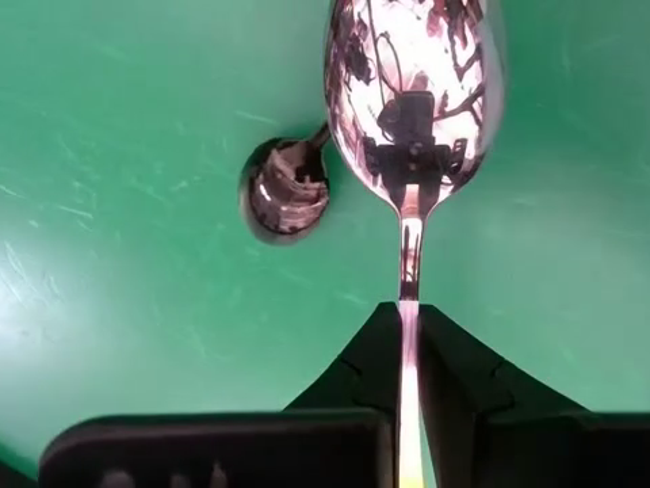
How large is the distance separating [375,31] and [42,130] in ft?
0.554

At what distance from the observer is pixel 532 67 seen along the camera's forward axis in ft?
0.396

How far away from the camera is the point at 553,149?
5.04 inches

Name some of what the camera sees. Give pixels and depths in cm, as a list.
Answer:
- lifted spoon (412, 82): 8.0 cm

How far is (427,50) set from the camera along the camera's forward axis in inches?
3.05

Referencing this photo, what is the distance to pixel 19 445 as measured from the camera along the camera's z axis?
324mm

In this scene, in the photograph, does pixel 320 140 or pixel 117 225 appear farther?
pixel 117 225

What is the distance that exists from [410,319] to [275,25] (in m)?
0.103

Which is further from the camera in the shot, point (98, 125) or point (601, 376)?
point (98, 125)

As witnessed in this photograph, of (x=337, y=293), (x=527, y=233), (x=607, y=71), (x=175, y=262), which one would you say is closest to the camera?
(x=607, y=71)

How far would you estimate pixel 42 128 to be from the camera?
0.191 m

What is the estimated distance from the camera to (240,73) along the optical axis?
15.2 centimetres

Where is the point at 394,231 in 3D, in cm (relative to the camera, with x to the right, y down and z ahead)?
(2.6, -0.5, 15.7)

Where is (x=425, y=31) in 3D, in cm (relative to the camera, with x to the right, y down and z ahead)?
(1.8, -3.8, 7.7)

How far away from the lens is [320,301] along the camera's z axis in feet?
0.598

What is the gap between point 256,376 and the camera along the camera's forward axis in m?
0.215

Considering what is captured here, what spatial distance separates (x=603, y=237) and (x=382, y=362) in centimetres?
10.1

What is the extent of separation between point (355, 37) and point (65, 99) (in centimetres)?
14.8
